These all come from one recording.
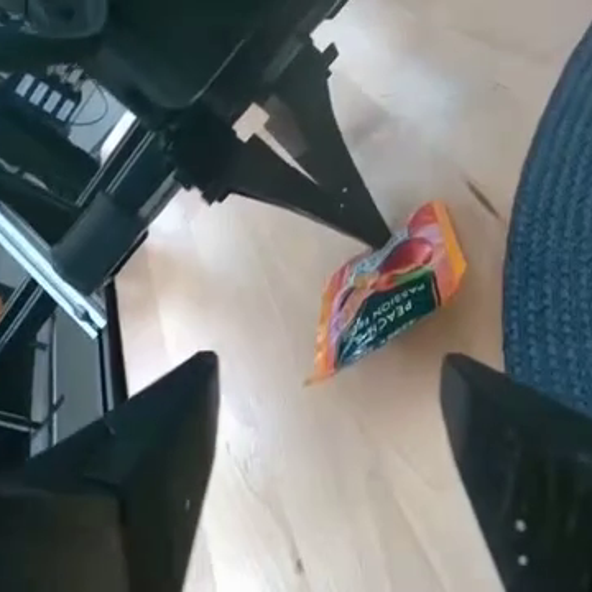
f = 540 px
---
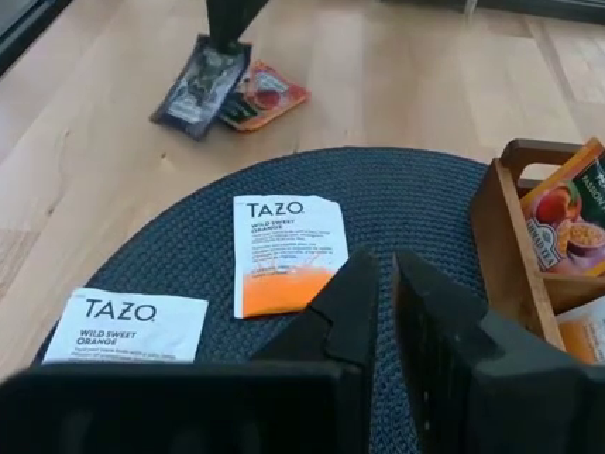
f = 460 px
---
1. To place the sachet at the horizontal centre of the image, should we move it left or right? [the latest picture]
Right.
